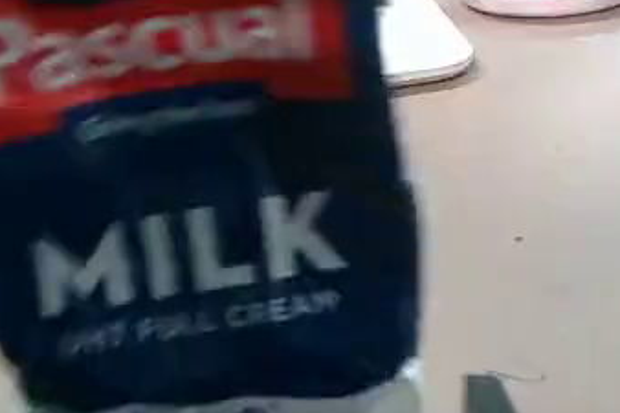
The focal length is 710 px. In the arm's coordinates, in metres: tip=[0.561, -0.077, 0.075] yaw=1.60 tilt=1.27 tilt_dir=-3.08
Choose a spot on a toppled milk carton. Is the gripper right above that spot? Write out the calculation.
Toppled milk carton: pixel (173, 116)
Where the gripper would land: below the image
Offset right in the image ~ 0.000 m
Offset up in the image ~ -0.038 m (measured parallel to the ground, though from here the point appears above the landing spot)
Image right, in the arm's axes = (cos(yaw), sin(yaw)) = (cos(1.60), sin(1.60)) = (-0.029, 1.000)
Image up, in the arm's axes = (-sin(yaw), cos(yaw)) = (-1.000, -0.029)
Move = offset right * image right + offset up * image up = 0.000 * (-0.029, 1.000) + (-0.038) * (-1.000, -0.029) = (0.038, 0.001) m
Goal = tip + move = (0.561, -0.077) + (0.038, 0.001) = (0.599, -0.076) m
Distance to move = sqrt(0.038**2 + 0.001**2) = 0.038 m
Lined up (within 0.02 m)? 0.038 >= 0.02, so no
